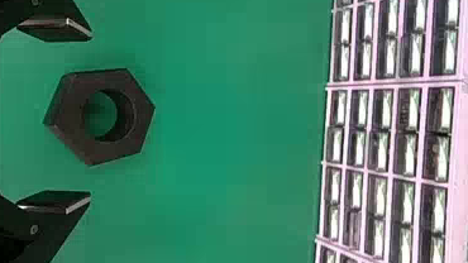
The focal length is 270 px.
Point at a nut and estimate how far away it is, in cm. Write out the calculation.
Pixel: (120, 143)
Opposite edges: (65, 76), (139, 150)
Span in pixels = √((139 - 65)² + (150 - 76)²) = 105 px
True span ≈ 9.6 cm
Depth = focal length · true span / span in pixels = 270 · 9.6 / 105 = 24.7 cm
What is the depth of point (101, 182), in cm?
29.6
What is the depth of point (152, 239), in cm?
33.5
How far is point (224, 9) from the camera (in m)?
0.40
